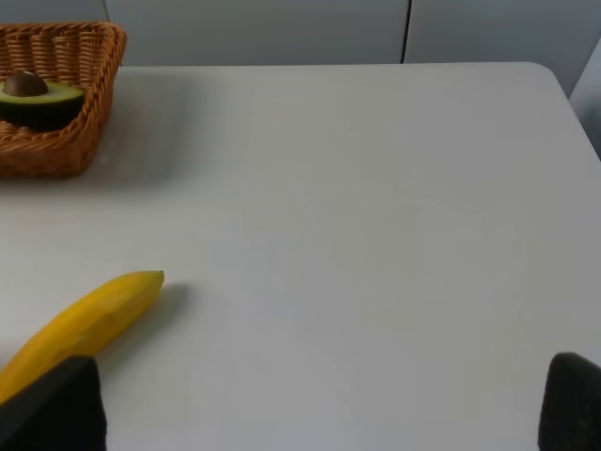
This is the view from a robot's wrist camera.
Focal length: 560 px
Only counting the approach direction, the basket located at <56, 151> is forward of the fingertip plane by 0.36 meters.
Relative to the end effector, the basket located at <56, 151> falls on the left.
